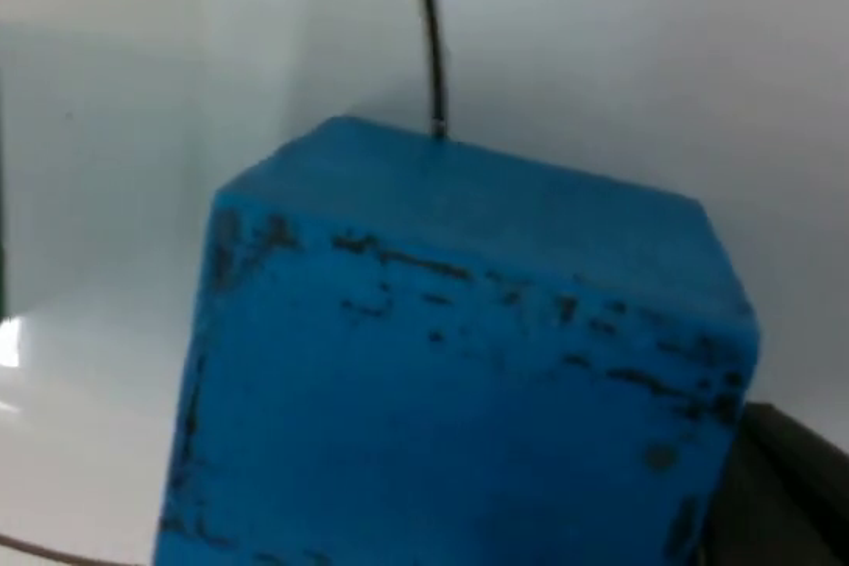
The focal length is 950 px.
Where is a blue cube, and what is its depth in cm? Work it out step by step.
Position in the image: (468, 354)
Opposite edges: (195, 332), (737, 419)
Size in the image = √((737 − 195)² + (419 − 332)²) = 549 px
Real size ≈ 5.0 cm
Distance from the camera = focal length × real size / size in the image = 950 × 5.0 / 549 = 8.7 cm
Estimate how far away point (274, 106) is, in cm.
13.9
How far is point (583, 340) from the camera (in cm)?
8.6
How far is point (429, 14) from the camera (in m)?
0.131
